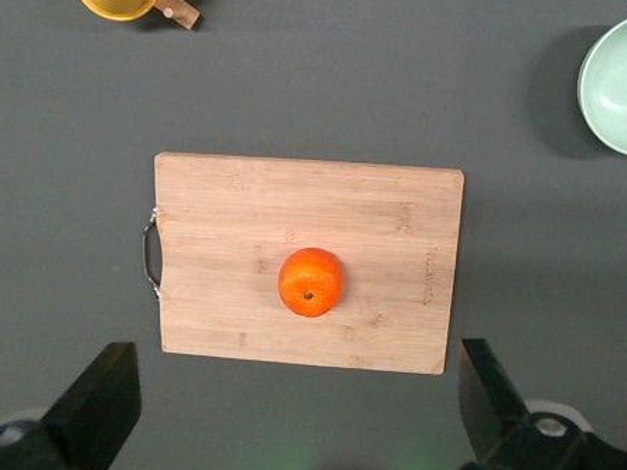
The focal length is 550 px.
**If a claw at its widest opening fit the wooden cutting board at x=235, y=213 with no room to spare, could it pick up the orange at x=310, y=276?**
Yes.

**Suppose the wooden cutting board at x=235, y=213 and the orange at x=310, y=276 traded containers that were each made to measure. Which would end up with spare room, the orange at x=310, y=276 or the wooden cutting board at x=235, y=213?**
The orange.

